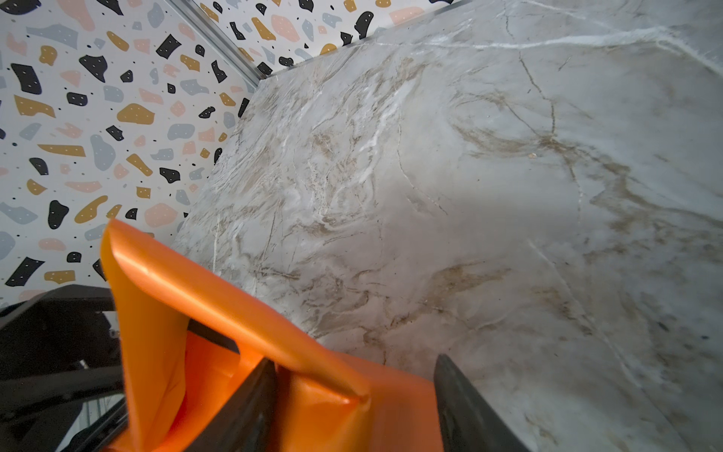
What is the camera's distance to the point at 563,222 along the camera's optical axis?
17.2cm

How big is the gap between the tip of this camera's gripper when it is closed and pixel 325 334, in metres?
0.159

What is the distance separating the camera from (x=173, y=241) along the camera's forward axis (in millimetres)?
624

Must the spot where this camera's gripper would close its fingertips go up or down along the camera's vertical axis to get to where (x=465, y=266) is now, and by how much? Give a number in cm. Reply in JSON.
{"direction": "up", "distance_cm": 2.0}

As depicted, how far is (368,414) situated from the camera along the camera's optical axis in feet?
0.276

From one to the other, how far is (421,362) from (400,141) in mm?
210

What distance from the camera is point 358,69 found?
1.320 ft

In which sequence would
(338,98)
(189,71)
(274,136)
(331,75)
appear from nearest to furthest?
(338,98) → (331,75) → (274,136) → (189,71)

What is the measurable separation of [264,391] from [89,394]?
3.91 inches

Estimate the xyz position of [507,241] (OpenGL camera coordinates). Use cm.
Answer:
(11.2, -1.2, -18.6)

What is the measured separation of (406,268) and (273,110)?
45.6cm

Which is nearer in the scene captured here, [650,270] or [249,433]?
[249,433]

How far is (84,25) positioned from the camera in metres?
0.472

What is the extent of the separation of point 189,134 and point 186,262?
67.4 cm

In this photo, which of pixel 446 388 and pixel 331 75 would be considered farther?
pixel 331 75

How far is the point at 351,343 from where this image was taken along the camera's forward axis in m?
0.225

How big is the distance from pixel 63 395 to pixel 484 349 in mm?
221

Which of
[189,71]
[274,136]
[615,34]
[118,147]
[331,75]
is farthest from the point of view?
[189,71]

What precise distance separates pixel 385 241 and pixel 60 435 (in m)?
0.241

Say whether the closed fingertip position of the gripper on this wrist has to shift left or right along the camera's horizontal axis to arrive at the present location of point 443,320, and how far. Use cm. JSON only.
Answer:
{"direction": "right", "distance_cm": 6.5}

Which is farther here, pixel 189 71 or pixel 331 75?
pixel 189 71

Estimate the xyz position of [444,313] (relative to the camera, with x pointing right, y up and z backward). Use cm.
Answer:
(6.7, -6.3, -19.2)

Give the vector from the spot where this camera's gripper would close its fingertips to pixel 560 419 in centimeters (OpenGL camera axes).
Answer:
(11.1, -4.9, -4.3)

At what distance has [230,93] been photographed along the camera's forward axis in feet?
2.189

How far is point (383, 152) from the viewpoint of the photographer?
296mm

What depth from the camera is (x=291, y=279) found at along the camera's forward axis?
300 mm

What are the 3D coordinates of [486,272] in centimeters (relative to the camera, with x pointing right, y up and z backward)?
(9.6, -3.3, -18.6)
